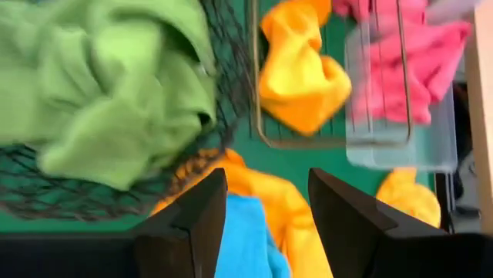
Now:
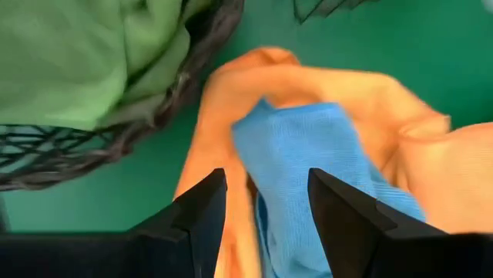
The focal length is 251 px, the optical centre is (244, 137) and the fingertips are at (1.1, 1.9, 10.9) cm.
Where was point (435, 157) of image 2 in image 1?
[303, 238]
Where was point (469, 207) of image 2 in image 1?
[314, 270]
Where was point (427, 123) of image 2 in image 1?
[303, 217]
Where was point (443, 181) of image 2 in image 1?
[304, 253]
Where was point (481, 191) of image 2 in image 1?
[321, 262]
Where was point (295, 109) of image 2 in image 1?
[237, 197]
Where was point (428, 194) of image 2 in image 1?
[295, 259]
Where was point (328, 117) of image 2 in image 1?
[252, 206]
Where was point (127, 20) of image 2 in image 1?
[160, 135]
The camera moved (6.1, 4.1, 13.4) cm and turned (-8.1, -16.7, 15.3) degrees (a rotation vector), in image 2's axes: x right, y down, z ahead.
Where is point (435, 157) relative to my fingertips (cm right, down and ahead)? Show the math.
In image 1: (303, 238)
Lens distortion: small, but the point shifts too little to triangulate reliably
Depth by eye ≈ 20.3 cm
Right of the camera ≈ 15.7 cm
Down from the camera ≈ 1.6 cm
From the fingertips = (right, down, depth) − fingertips = (15.7, 1.6, 20.3) − (1.1, 1.9, 10.9) = (14.6, -0.3, 9.4) cm
Between the fingers? no
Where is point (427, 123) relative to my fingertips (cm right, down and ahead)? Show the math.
In image 1: (303, 217)
Lens distortion: small
With the camera's turn undone = (303, 217) rotated by (8.1, 16.7, -15.3) degrees = (402, 157)
Shift in y = 157 − 123 = 34 px
Pixels from centre = 157 − 137 = 20 px
Depth = (focal length × move down − pixels from centre × move ahead) / shift = (251 × 4.1 − 20 × 13.4) / 34 = (1029.1 − 268) / 34 = 761.1 / 34 = 22.4 cm
Right of the camera ≈ 16.5 cm
Down from the camera ≈ -1.3 cm
From the fingertips = (right, down, depth) − fingertips = (16.5, -1.3, 22.4) − (1.1, 1.9, 10.9) = (15.4, -3.2, 11.5) cm
Between the fingers? no
